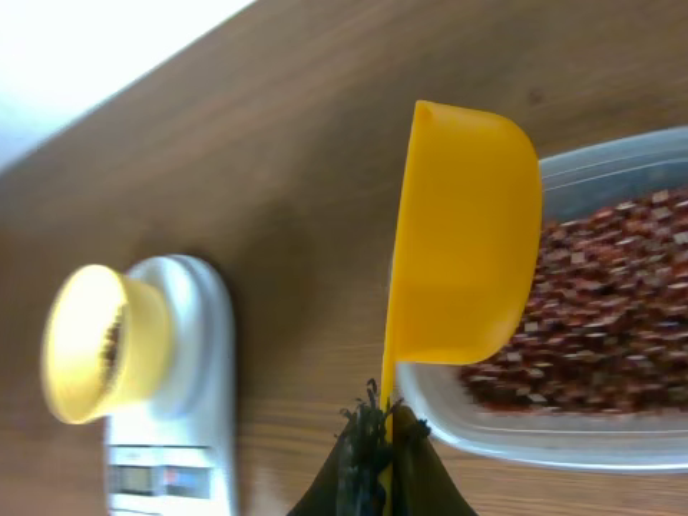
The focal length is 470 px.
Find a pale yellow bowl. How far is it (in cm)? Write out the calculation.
Pixel: (101, 294)
Endpoints: (107, 268), (107, 413)
Size in the image = 413 - 268 = 145 px
Physical size ~ 11.1 cm
Distance from the camera = focal length * physical size / size in the image = 470 * 11.1 / 145 = 36.0 cm
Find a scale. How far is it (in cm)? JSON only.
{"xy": [168, 443], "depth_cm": 37.6}
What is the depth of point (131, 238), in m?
0.515
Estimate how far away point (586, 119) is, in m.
0.265
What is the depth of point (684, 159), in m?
0.174
